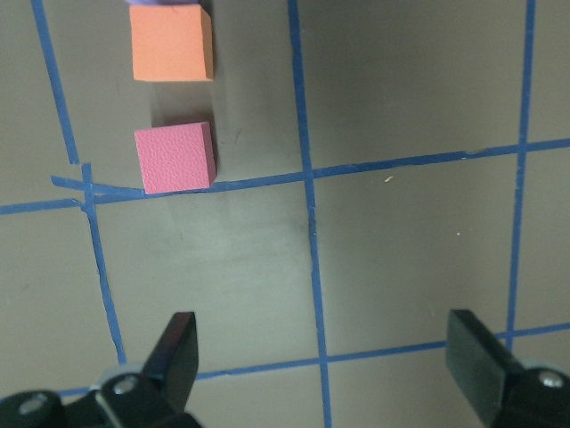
Prompt: How far back from the lens is the point at (47, 268) in centimetres? Digits only.
Response: 46.1

Prompt: The point at (27, 245) is how far from the camera in centimetres? Digits only.
Response: 45.2

Prompt: How far into the scene is the point at (431, 390), counting from the camera in centimetres? Digits only.
Response: 54.6

Prompt: If I'm looking through this camera, how far away is the point at (447, 199) in centimetres? Digits only.
Response: 47.3

Prompt: From where this photo was taken, how far away is the point at (43, 330) in centimetres? Digits only.
Response: 48.2

Prompt: What distance is there between the point at (431, 390) and the point at (189, 259) in centimetres? Digits only.
Response: 35.7

Prompt: Please tell me the depth of the point at (329, 111) as seen from the camera. Report lengths in centimetres. Digits only.
Response: 43.6

